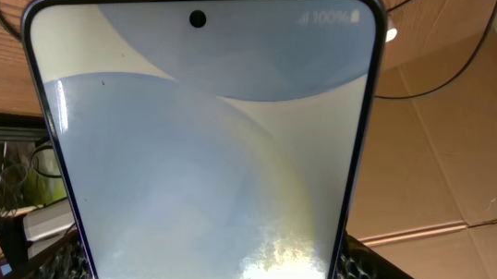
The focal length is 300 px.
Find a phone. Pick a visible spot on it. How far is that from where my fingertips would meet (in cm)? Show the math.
Where the fingertips would meet: pixel (214, 247), depth ≈ 9.5 cm
Phone: pixel (204, 85), depth ≈ 6.6 cm
Forward = object depth − fingertip depth = 6.6 − 9.5 = -2.9 cm
Right of the fingertips ≈ -0.2 cm
Down from the fingertips ≈ -4.6 cm
Distance = √(forward² + right² + down²) = √((-2.9)² + (-0.2)² + (-4.6)²) = 5.4 cm
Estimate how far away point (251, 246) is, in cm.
8.6
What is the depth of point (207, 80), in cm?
6.5
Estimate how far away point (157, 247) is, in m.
0.086
